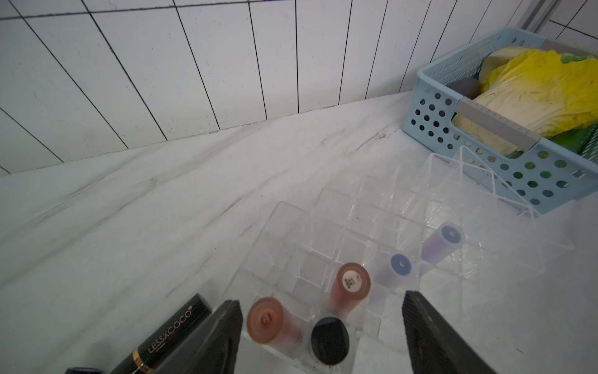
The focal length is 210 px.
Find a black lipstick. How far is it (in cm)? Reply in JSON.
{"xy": [329, 340], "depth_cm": 10.4}
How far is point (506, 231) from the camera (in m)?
0.226
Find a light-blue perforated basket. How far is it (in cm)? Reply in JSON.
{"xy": [430, 119], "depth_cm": 27.7}
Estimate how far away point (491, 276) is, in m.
0.201
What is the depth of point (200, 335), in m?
0.069
